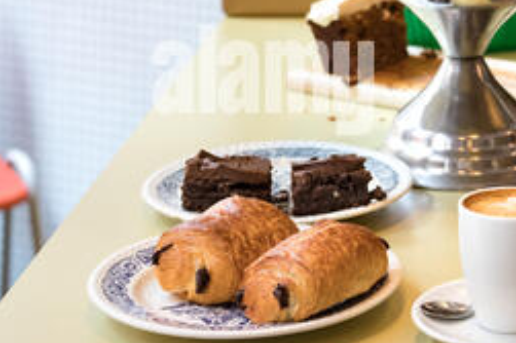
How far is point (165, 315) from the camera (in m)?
1.094
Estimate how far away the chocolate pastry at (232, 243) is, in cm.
110.2
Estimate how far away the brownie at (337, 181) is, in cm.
129.3
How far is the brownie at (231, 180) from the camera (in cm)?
130.5
